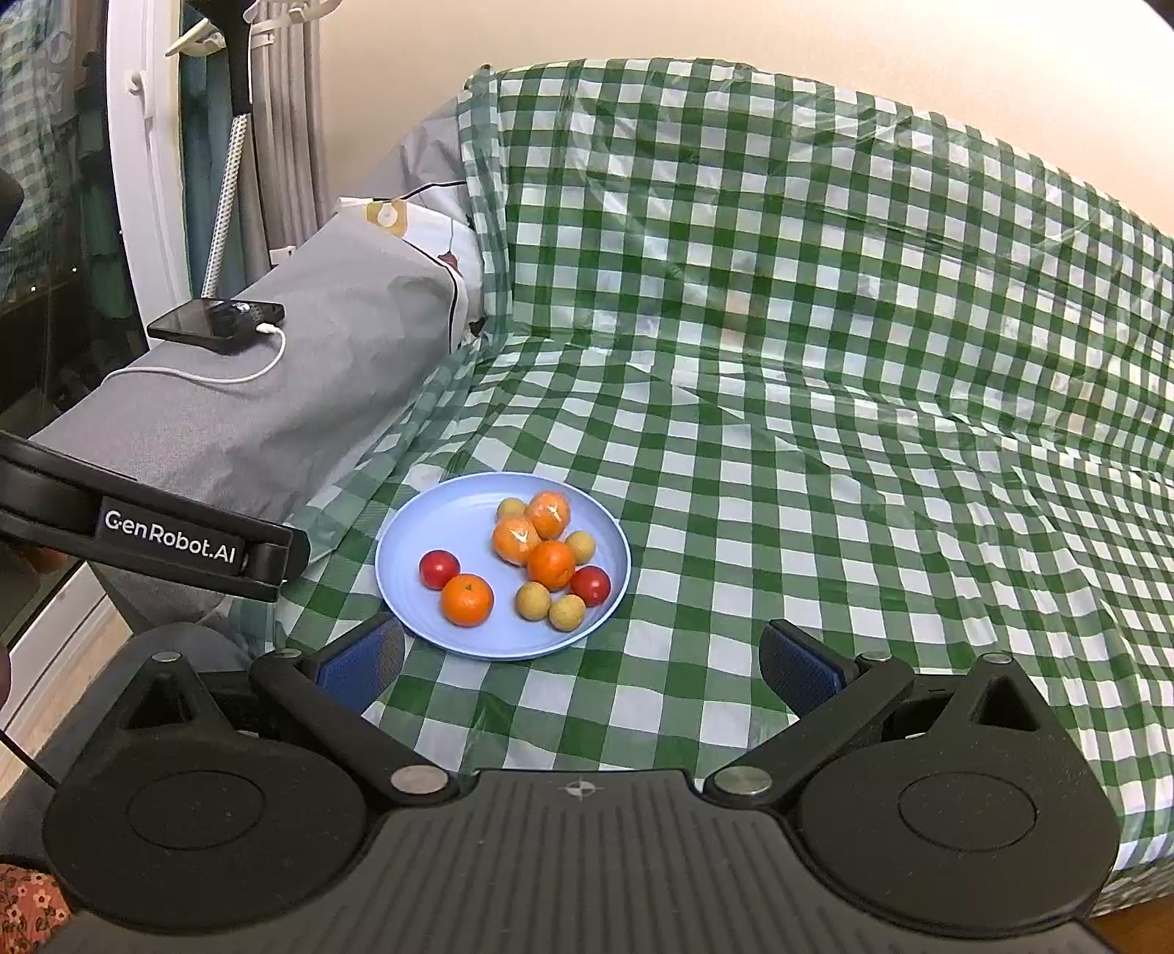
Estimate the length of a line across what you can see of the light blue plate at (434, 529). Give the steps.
Real size ≈ 19.9 cm
Edge pixels: (374, 566), (632, 566)
Size in pixels = 632 − 374 = 258 px
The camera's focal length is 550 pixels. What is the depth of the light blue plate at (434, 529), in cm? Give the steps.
Depth = focal length × real size ÷ size in pixels = 550 × 19.9 ÷ 258 = 42.4 cm
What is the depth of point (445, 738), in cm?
32.1
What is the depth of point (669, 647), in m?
0.386
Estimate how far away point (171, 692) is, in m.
0.070
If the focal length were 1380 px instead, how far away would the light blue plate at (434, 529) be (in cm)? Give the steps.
Depth = focal length × real size ÷ size in pixels = 1380 × 19.9 ÷ 258 = 106.4 cm
